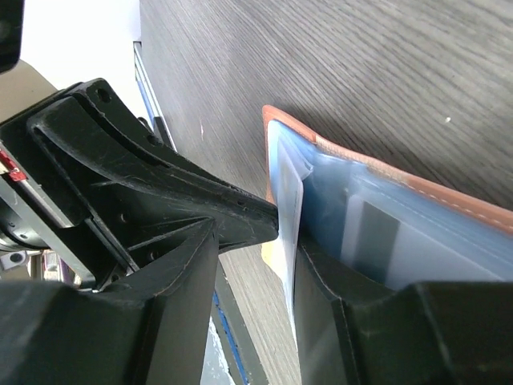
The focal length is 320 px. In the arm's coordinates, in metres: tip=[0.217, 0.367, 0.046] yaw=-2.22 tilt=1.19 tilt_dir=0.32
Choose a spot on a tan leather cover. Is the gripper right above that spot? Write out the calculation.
Tan leather cover: at (498, 216)
Going straight down, the gripper lands at: (306, 218)
Error right in the picture: about 0.085 m
Error up in the picture: about 0.034 m
Picture right, in the arm's axes = (cos(yaw), sin(yaw)) = (cos(-2.22), sin(-2.22)) = (-0.605, -0.797)
Picture up, in the arm's axes = (-sin(yaw), cos(yaw)) = (0.797, -0.605)
Move = error right * picture right + error up * picture up = 0.085 * (-0.605, -0.797) + 0.034 * (0.797, -0.605) = (-0.024, -0.088) m
Target = tip + move = (0.217, 0.367) + (-0.024, -0.088) = (0.193, 0.279) m
Length of the move = sqrt((-0.024)^2 + (-0.088)^2) = 0.091 m
Lined up (within 0.02 m)? 0.091 >= 0.02, so no
